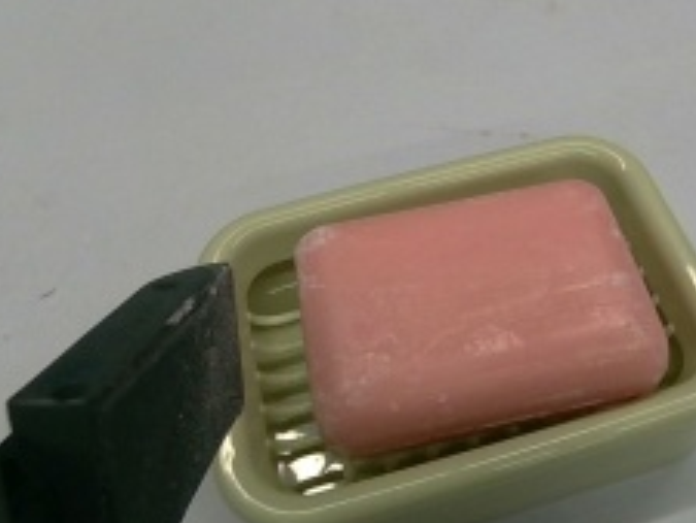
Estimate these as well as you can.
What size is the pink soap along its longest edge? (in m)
0.074 meters
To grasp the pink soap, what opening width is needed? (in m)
0.052 meters
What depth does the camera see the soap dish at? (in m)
0.136 meters
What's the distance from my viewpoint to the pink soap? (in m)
0.143 meters
